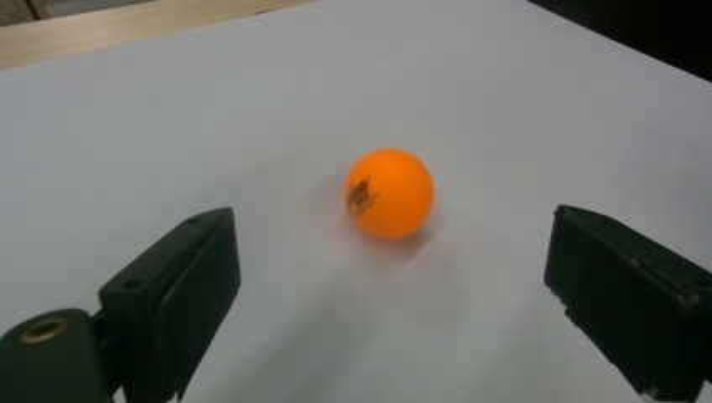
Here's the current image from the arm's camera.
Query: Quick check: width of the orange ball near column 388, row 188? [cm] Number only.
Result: 4
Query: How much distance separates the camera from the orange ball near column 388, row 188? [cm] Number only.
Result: 15
